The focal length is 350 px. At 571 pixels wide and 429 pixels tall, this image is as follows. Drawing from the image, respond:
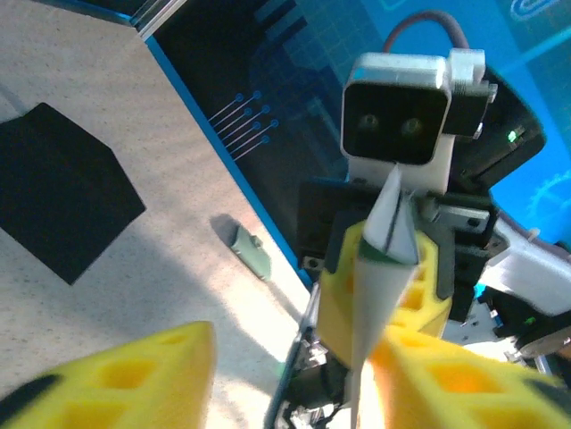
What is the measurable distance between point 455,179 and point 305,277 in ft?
2.21

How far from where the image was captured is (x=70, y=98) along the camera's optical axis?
1.590ft

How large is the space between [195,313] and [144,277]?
92 millimetres

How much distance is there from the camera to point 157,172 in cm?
56.8

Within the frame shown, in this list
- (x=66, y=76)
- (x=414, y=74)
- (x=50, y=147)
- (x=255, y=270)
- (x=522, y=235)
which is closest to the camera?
(x=414, y=74)

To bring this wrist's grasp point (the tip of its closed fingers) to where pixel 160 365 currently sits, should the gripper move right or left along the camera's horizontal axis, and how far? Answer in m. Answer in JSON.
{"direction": "left", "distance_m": 0.026}

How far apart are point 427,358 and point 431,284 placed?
0.07 metres

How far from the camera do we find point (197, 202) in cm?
62.4

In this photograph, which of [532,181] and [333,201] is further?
[532,181]

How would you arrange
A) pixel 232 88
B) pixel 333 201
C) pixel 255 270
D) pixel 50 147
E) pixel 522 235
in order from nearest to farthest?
pixel 333 201 → pixel 522 235 → pixel 50 147 → pixel 255 270 → pixel 232 88

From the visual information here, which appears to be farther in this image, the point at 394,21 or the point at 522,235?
the point at 394,21

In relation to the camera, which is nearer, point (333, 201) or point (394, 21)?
point (333, 201)

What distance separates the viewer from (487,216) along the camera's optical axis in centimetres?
17.4

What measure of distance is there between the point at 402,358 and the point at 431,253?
0.08m

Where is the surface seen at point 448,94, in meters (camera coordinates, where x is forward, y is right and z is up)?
(0.135, 0.064, 0.047)

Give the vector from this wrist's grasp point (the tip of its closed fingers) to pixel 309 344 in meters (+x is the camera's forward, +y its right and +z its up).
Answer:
(0.603, 0.046, -0.227)

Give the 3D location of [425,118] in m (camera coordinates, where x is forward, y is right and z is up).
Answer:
(0.145, 0.058, 0.040)

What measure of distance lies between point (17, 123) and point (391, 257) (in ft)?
1.54

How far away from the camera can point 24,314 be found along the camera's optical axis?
31.5 cm

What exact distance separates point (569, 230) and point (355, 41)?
57.8 centimetres

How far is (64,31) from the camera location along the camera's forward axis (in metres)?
0.54

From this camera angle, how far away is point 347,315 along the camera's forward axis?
128 millimetres

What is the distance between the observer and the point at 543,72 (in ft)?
2.05

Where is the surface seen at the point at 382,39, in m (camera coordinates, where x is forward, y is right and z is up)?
(0.680, 0.191, 0.343)

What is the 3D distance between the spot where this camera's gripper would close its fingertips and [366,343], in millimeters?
20

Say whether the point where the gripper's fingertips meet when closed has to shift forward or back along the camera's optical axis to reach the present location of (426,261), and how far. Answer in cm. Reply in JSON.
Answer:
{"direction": "forward", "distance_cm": 5.0}

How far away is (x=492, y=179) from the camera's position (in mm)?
236
